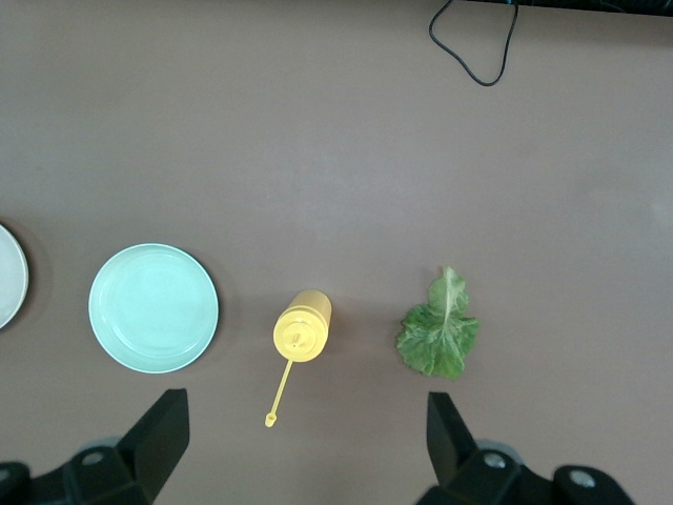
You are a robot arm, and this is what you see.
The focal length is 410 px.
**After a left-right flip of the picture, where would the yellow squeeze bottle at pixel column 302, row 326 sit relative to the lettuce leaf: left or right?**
right

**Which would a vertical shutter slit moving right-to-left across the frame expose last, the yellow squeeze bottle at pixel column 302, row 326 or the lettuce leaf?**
the yellow squeeze bottle

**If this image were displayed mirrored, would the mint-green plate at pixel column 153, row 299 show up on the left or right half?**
right

